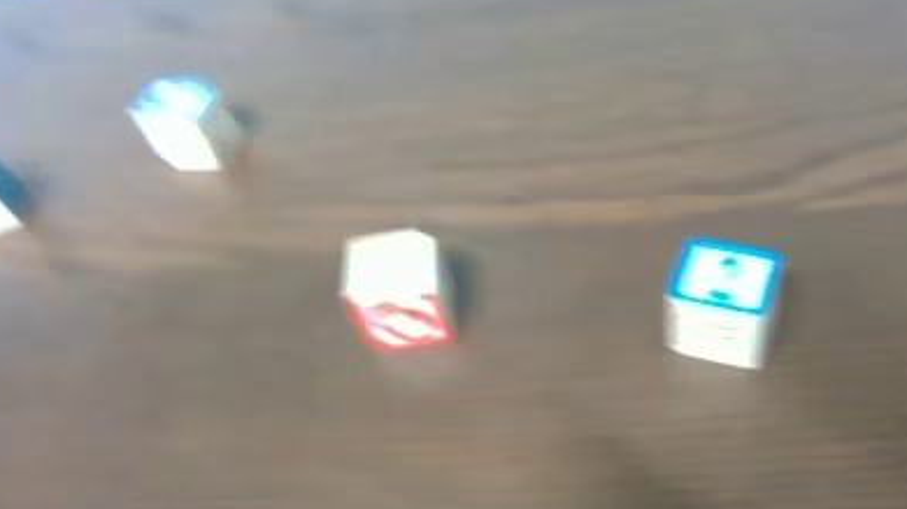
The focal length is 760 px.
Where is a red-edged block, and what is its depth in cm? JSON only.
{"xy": [396, 280], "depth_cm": 27.6}
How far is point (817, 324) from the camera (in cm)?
27.3
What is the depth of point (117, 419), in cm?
29.1
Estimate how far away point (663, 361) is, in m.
0.272
